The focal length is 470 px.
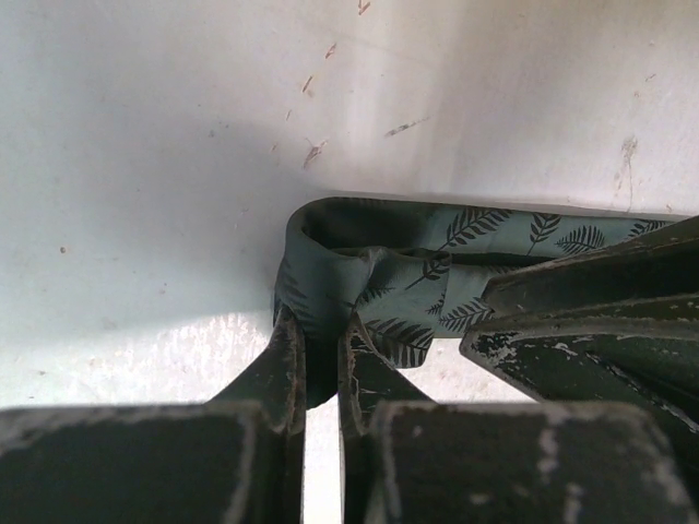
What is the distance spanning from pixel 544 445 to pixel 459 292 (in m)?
0.145

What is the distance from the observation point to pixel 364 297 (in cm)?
15.1

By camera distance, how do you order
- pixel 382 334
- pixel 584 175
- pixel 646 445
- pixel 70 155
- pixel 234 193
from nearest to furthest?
pixel 646 445 < pixel 70 155 < pixel 234 193 < pixel 382 334 < pixel 584 175

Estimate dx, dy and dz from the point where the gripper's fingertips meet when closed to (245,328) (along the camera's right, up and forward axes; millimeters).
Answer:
(-28, -4, 5)

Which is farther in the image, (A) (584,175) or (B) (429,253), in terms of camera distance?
(A) (584,175)

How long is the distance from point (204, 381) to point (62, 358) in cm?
4.3

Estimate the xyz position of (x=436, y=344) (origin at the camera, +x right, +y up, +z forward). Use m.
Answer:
(0.037, -0.035, 0.201)

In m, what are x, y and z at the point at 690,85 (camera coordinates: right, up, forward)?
(0.155, 0.080, 0.216)

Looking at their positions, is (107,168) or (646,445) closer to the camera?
(646,445)

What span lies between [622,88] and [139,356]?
0.689 ft

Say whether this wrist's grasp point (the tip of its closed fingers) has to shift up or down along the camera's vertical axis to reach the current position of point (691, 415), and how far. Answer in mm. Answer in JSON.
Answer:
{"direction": "down", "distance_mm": 18}

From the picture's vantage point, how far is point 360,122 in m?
0.146

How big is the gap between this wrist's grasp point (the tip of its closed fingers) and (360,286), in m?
0.024

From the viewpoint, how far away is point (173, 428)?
0.033 m

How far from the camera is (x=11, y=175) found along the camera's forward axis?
109mm

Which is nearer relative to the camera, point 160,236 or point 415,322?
point 160,236

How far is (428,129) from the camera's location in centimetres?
15.9

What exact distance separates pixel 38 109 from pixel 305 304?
0.079 metres

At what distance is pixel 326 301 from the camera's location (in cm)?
12.6

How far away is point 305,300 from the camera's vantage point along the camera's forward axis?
4.98 inches

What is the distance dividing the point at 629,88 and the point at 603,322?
133mm

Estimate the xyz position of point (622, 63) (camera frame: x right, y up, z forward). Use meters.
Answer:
(0.109, 0.079, 0.190)

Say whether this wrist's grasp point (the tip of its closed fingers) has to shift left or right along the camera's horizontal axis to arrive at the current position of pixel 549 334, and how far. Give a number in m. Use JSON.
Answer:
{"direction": "right", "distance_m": 0.059}

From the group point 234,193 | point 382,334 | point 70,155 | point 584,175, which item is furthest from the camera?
point 584,175

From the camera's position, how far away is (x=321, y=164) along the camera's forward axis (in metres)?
0.145

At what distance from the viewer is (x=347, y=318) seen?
13.0 centimetres

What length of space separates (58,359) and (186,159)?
6.7 centimetres
